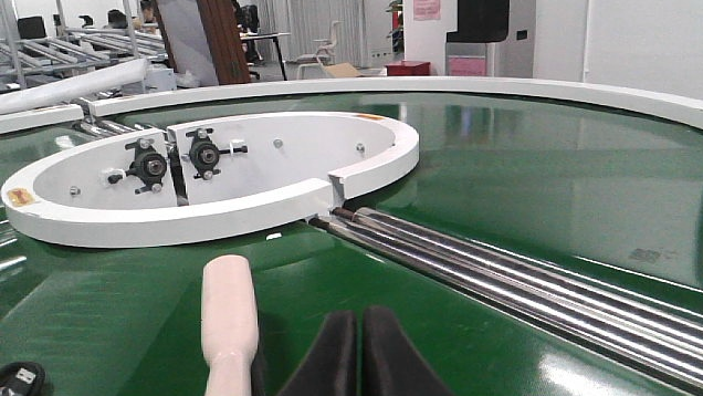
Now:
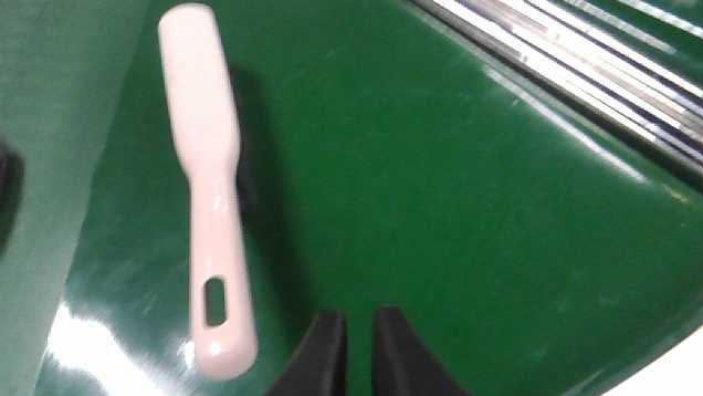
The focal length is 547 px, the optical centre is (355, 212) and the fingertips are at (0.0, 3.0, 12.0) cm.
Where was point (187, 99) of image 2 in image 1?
[218, 309]
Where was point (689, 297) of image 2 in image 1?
out of view
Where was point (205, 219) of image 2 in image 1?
[220, 377]
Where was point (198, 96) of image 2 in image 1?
[227, 307]
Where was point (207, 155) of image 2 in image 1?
[229, 341]
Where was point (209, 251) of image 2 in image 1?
[220, 394]
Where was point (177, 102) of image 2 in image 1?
[209, 313]
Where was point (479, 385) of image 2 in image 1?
out of view
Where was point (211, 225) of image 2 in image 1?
[225, 379]
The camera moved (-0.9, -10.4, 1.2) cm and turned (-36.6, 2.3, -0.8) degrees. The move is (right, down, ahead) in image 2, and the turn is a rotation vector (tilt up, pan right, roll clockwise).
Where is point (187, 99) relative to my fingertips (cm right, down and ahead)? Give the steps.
Match in image 1: (218, 309)
Lens distortion: small
Corrected for the turn = (218, 309) rotated by (36.6, -2.3, 0.8) degrees = (179, -65)
Shift in y = -65 - 99 = -164 px
Pixels from centre = -65 - 212 = -277 px
Depth = (focal length * move down - pixels from centre * move ahead) / shift = (547 * (-10.4) - (-277) * 1.2) / (-164) = (-5688.8 - (-332.4)) / (-164) = -5356.4 / (-164) = 32.7 cm
Right of the camera = (x - centre x) * depth / focal length = (187 - 355) * 32.7 / 547 = -10.0 cm
Down from the camera = (y - centre y) * depth / focal length = (99 - 212) * 32.7 / 547 = -6.8 cm
From the fingertips = (right, down, depth) - fingertips = (-10.0, -6.8, 32.7) - (0.0, 3.0, 12.0) = (-10.0, -9.8, 20.7) cm
Would closing now pinch that exact spot? no
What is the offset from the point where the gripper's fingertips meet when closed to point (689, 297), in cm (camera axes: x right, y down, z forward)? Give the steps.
Match in image 1: out of view, so can't triangulate
Depth: about 30.8 cm
Right of the camera: about 18.6 cm
Down from the camera: about 4.7 cm
From the fingertips = (right, down, depth) - fingertips = (18.6, 4.7, 30.8) - (0.0, 3.0, 12.0) = (18.6, 1.7, 18.8) cm
Would closing now pinch that exact spot? no
